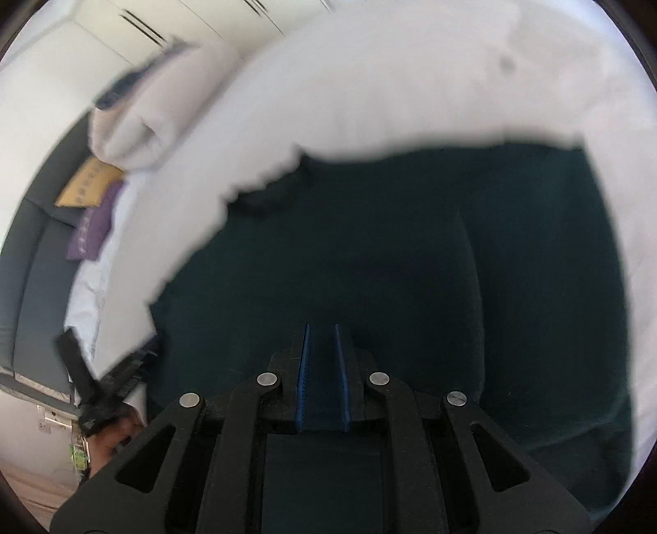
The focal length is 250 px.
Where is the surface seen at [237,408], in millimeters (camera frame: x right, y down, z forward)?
(-26, 43, 65)

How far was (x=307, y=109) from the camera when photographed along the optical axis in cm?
38.9

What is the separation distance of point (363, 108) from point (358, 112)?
0.010m

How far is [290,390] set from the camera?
8.0 cm

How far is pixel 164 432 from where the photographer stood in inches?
2.07

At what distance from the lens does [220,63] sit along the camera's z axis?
1065 millimetres

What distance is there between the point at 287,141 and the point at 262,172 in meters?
0.065

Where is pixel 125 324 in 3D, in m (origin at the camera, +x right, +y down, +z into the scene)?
(-0.527, 0.156, 0.514)

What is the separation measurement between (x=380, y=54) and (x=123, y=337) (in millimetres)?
872

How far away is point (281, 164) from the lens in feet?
1.167

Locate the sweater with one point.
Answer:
(370,263)

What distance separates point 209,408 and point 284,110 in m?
0.523

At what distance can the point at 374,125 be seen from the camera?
271 millimetres

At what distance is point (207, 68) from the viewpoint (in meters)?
1.006

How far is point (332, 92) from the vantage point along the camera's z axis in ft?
1.205
